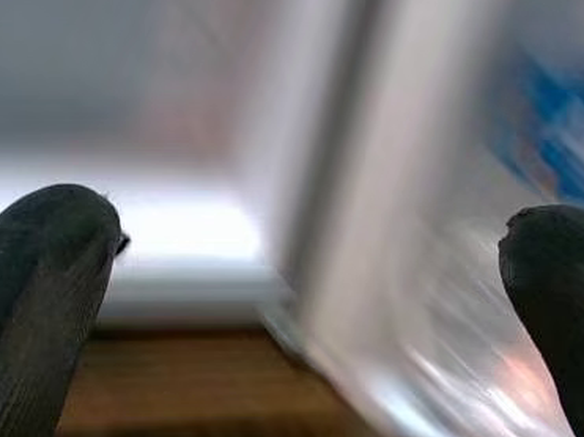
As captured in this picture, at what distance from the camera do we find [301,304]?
39.7cm

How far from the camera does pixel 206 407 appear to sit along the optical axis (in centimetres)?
36.9

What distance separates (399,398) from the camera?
29.6 cm

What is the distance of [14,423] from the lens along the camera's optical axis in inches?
2.71

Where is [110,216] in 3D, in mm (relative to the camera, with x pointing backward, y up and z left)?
(-98, 0, 28)

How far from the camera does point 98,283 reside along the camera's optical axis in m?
0.097

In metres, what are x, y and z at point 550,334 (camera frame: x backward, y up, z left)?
(-0.092, -0.016, -0.036)

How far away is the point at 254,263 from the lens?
0.412m

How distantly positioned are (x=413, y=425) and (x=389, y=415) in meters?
0.022

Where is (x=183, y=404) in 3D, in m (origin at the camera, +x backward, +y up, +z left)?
(-0.365, -0.104, 0.061)

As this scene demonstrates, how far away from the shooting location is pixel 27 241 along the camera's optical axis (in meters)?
0.072

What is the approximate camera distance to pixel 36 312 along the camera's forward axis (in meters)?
0.071

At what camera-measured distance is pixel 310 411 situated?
0.393m

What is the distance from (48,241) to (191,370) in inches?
12.61
